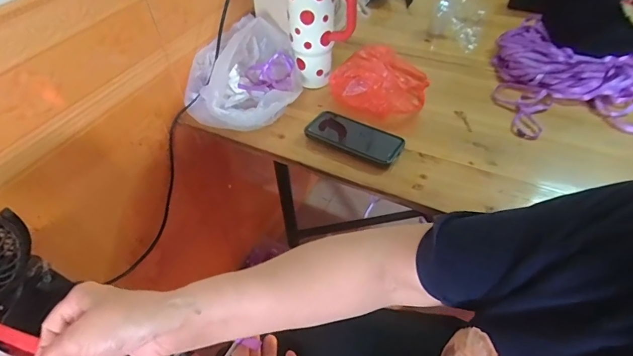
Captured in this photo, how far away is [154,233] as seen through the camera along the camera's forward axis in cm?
79.9

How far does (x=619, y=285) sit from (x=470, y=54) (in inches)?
28.58

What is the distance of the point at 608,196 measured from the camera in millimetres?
235

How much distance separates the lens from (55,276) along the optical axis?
47.2 cm

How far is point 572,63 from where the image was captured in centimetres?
71.8

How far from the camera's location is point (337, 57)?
35.83 inches

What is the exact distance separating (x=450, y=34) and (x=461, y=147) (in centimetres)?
35.7

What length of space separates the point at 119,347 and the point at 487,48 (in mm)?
865

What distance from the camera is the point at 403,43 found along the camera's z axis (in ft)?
2.866

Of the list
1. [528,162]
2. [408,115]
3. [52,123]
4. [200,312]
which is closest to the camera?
[200,312]

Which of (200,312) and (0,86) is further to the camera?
(0,86)

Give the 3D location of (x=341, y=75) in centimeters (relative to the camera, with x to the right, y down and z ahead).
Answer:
(4.9, -19.9, 73.9)

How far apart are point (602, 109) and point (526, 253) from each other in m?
0.589

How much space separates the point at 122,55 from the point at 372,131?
42.6cm

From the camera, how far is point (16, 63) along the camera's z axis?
47.5 centimetres

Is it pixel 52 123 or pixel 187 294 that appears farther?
pixel 52 123

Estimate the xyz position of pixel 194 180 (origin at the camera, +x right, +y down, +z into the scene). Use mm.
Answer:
(-322, 6, 1015)

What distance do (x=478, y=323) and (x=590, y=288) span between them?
3.62 inches

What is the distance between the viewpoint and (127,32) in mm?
603

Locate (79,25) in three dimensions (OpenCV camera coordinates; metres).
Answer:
(-0.330, -0.212, 0.533)

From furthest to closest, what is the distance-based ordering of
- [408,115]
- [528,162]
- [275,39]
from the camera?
1. [275,39]
2. [408,115]
3. [528,162]

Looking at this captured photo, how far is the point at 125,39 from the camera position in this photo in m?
0.604
